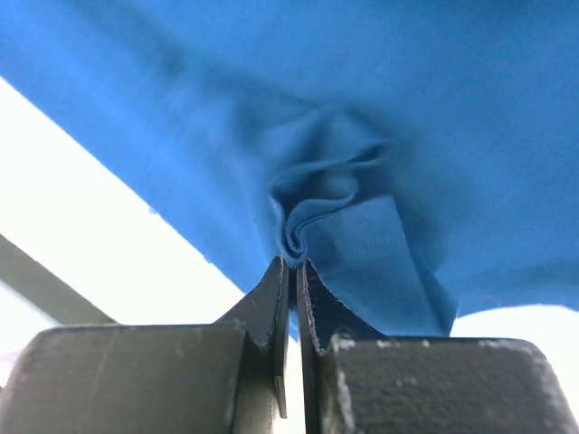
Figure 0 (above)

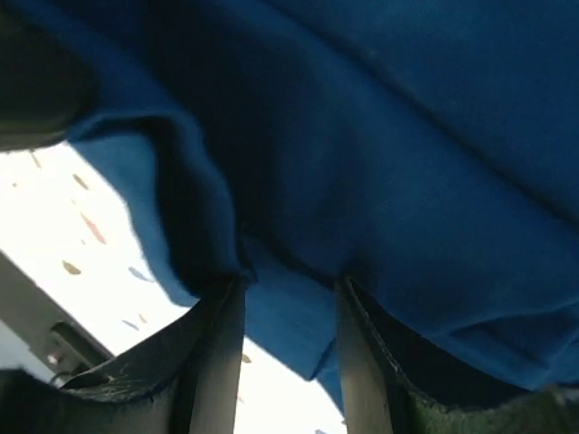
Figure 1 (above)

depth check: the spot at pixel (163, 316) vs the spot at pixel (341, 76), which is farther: The spot at pixel (163, 316)
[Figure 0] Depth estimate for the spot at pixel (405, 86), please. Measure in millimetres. About 157 millimeters
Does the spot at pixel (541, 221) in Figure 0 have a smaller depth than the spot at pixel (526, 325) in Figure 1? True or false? False
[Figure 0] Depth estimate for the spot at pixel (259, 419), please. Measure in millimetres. About 62 millimeters
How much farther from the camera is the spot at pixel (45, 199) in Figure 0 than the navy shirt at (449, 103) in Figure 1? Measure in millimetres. 195 millimeters
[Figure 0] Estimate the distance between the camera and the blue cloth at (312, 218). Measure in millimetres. About 171 millimeters
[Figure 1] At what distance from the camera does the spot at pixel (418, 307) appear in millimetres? About 136 millimeters
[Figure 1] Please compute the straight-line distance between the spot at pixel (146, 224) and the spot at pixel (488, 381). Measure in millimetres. About 102 millimeters
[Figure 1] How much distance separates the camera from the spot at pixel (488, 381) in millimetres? About 75 millimeters
